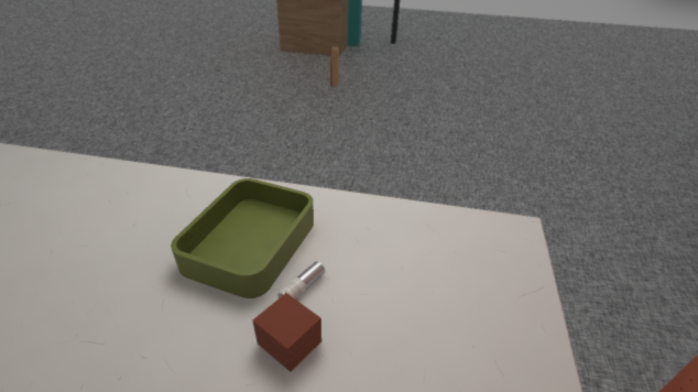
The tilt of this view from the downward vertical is 53°.
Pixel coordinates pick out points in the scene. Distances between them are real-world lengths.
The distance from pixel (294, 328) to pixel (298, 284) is 6 centimeters.
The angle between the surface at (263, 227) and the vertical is 90°.
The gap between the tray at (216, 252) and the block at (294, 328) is 3 centimeters.
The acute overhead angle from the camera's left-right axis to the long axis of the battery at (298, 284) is 52°.
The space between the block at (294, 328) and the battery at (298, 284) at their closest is 1 centimeter.
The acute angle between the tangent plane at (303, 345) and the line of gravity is 0°.
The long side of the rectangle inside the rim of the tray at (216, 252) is 12 centimeters.
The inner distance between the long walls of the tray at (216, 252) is 9 centimeters.
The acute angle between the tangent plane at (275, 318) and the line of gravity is 90°.
